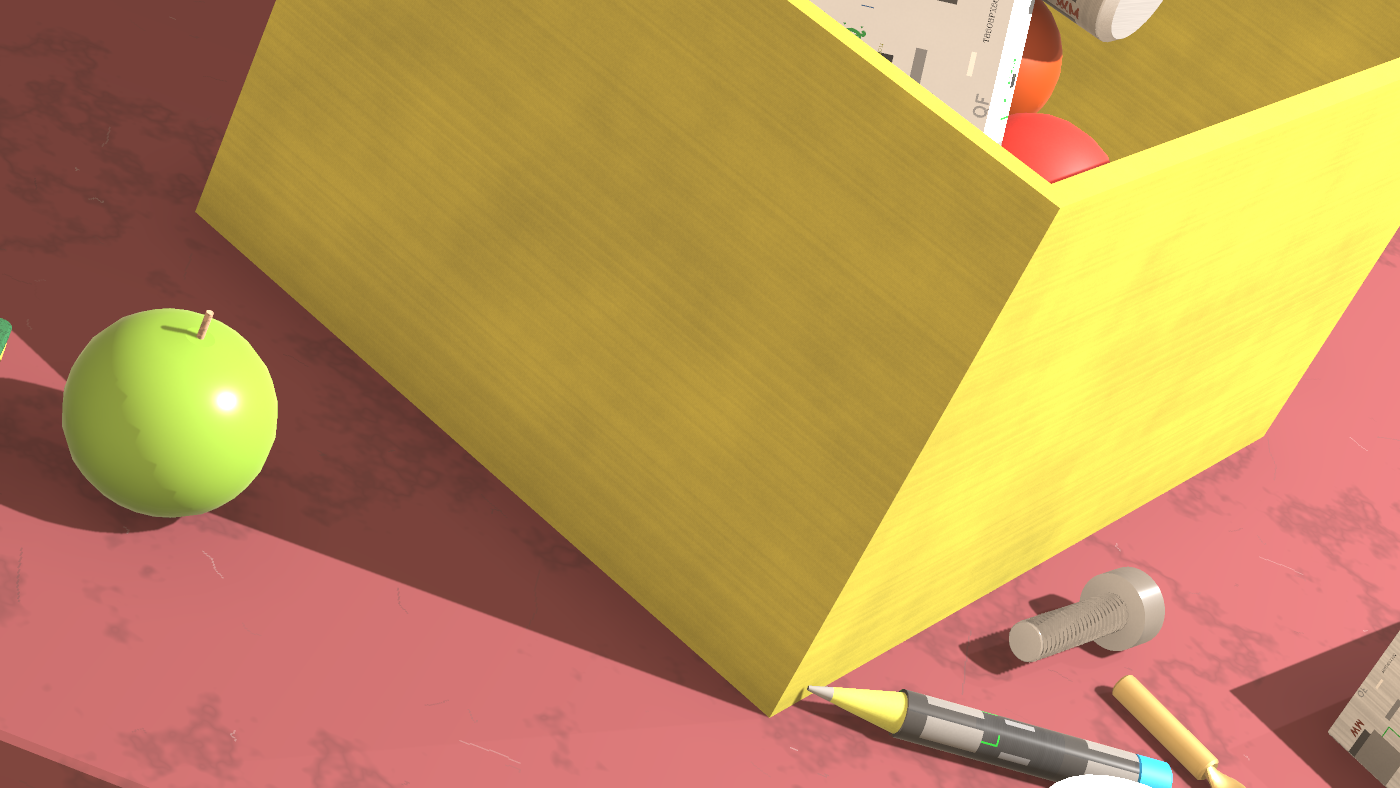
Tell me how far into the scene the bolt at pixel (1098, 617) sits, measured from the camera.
110.8 centimetres
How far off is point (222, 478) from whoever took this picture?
94.0 centimetres
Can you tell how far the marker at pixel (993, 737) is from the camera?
103.2 centimetres
